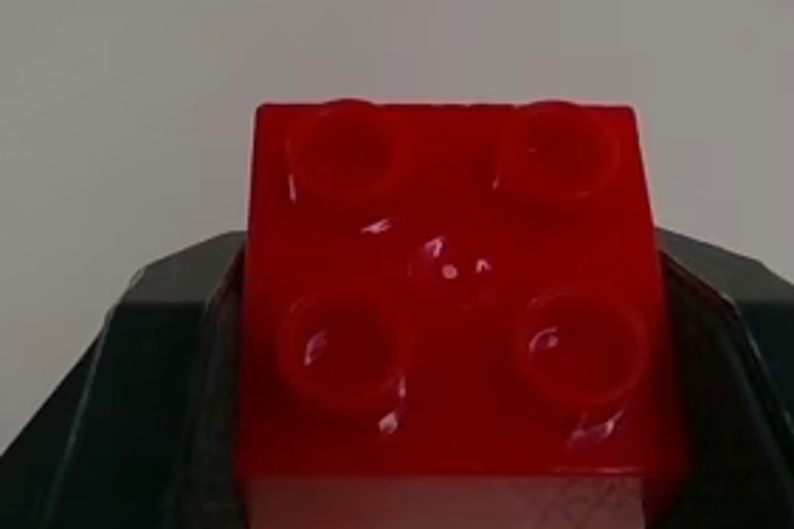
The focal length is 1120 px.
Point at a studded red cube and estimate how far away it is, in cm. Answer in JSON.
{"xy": [457, 344], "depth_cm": 8.1}
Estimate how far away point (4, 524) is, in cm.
6.3
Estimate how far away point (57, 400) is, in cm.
7.0
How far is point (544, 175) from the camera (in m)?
0.09
